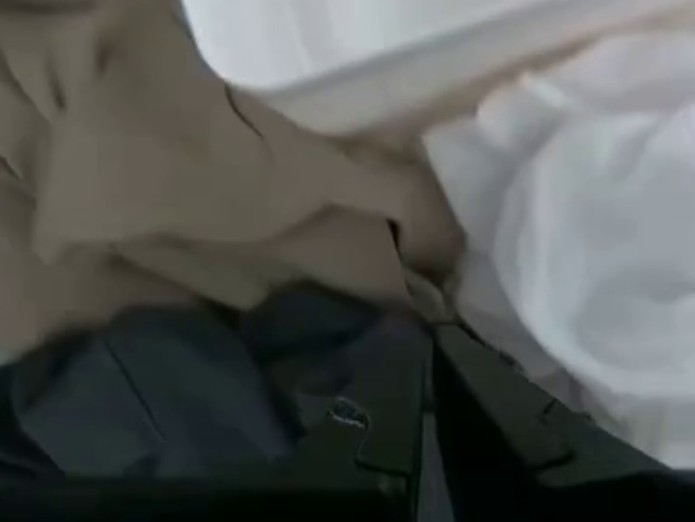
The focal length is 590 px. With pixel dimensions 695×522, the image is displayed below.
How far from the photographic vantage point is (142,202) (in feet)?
1.085

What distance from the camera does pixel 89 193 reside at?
32.6 cm

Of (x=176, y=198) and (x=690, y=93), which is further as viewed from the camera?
(x=176, y=198)

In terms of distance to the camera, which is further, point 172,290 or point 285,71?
point 172,290

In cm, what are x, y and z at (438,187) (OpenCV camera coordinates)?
(4.8, -3.8, 30.3)

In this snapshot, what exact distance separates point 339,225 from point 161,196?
101mm

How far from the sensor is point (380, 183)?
30.1cm

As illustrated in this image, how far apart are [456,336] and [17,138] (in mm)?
305

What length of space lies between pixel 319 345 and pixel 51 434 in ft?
0.477

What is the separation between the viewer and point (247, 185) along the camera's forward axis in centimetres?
33.1

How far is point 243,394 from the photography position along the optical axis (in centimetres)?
31.7

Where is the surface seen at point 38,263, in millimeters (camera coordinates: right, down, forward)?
(-185, 2, 363)

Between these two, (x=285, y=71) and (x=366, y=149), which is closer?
(x=285, y=71)

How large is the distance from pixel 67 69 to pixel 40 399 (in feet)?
0.557

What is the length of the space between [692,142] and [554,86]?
0.060 metres

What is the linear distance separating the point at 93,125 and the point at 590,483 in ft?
1.044

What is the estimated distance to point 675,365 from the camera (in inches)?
10.03

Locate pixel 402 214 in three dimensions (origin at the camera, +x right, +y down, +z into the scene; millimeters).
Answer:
(29, -24, 304)

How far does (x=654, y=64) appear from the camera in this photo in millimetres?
239

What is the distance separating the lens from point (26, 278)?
1.207 feet

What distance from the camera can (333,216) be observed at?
0.318m
